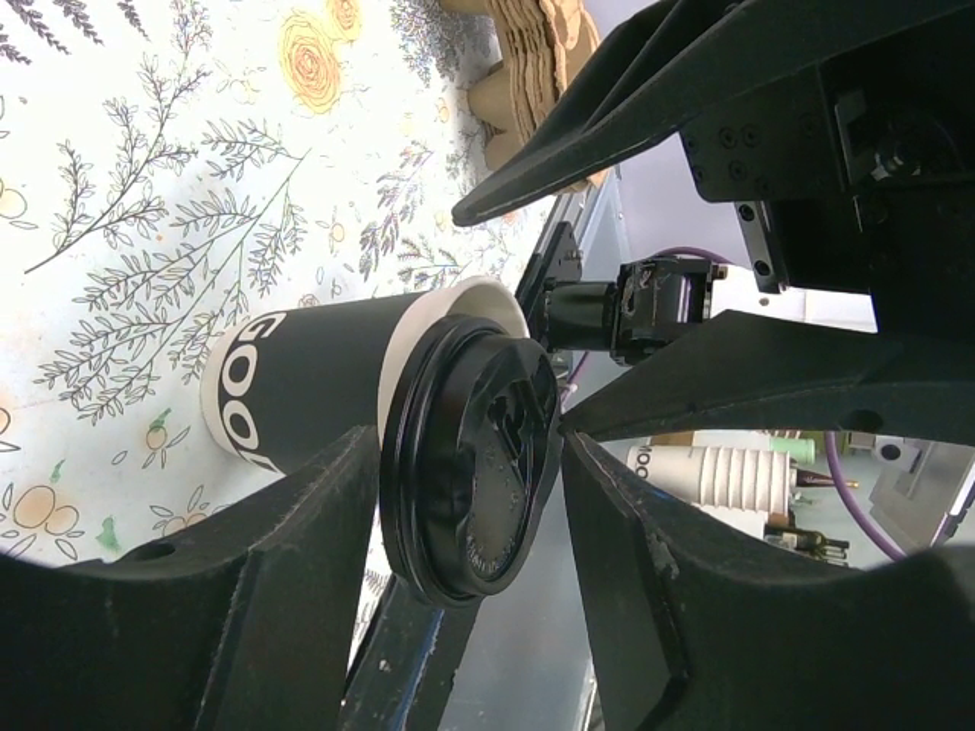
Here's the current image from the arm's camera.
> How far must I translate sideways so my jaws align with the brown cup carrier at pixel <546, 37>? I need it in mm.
42 right
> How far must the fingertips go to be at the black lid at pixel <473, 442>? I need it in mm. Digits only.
10
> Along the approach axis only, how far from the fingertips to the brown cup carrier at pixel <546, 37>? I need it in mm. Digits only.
297
